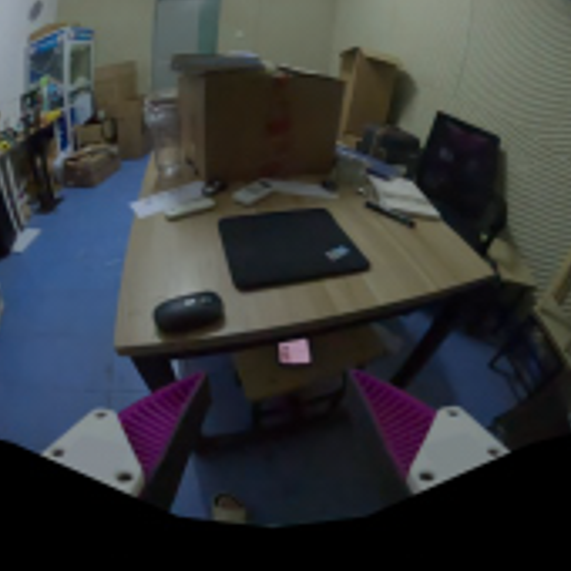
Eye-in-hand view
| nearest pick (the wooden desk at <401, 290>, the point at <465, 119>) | The wooden desk at <401, 290> |
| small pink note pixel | <293, 350> |
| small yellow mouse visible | No |
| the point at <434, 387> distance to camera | 1106 millimetres |
